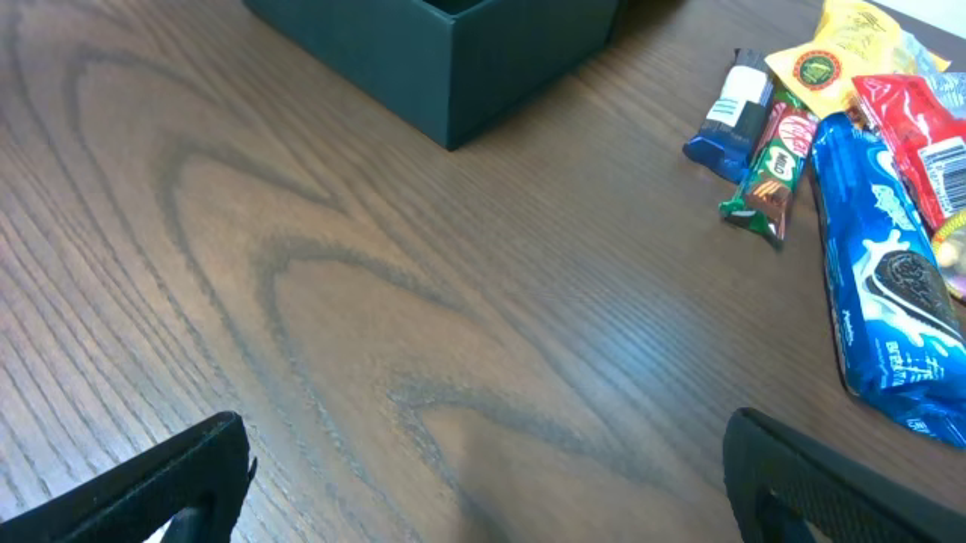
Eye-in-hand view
**Question:** If I flick the yellow snack packet located at (861, 46) sideways toward whichever left-or-right border of the image is closest, does it go right or left?
**Answer:** Right.

**Question:** In standard image coordinates, where y grows downward, which of the yellow snack packet located at (861, 46) or the red packet located at (924, 134) has the larger y value?
**Answer:** The red packet.

**Question:** Where would you grab the blue cookie packet located at (894, 315), its right or left side, to pull it out toward the nearest side edge of the image?
**Answer:** Right.

**Question:** If the camera were level and pointing due north, would the yellow snack packet located at (861, 46) be toward the west or east?
**Answer:** East.

**Question:** If a sensor reports each object's distance from the lens in meters, which reading would be lower, the yellow snack packet located at (861, 46) or the blue cookie packet located at (894, 315)?
**Answer:** The blue cookie packet.

